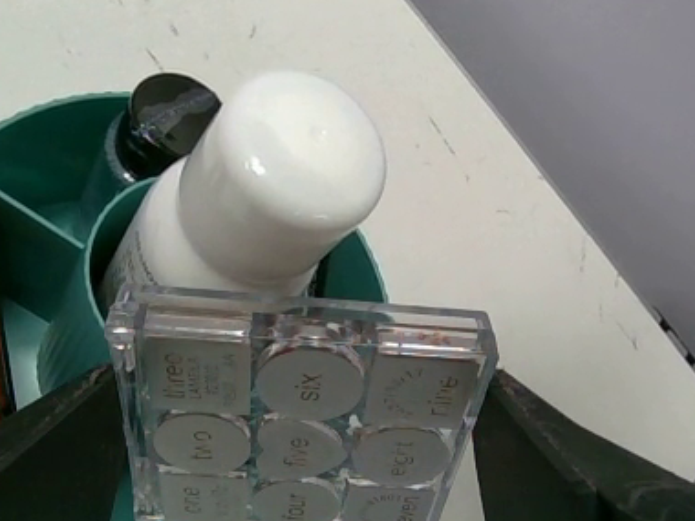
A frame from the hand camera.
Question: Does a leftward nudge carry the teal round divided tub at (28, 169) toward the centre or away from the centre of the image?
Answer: Away from the centre

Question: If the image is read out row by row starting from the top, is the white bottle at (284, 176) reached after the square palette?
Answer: No

